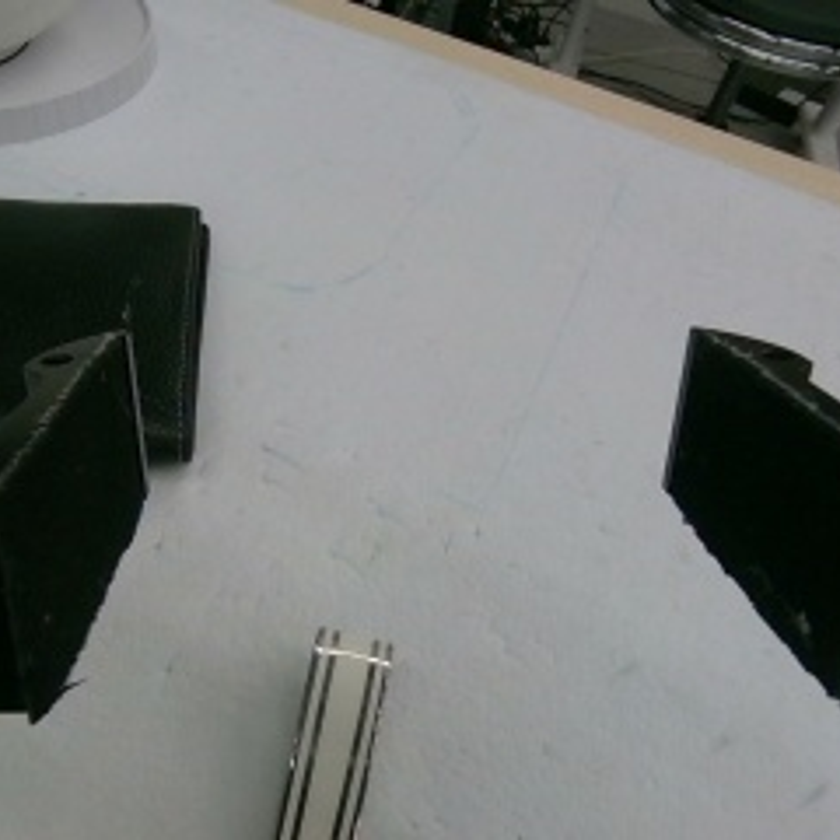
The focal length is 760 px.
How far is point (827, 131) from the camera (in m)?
1.66
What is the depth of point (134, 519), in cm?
10.5
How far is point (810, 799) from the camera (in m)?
0.18
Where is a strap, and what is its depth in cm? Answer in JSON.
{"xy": [341, 736], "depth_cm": 15.8}
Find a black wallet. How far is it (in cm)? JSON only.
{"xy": [5, 323], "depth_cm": 22.0}
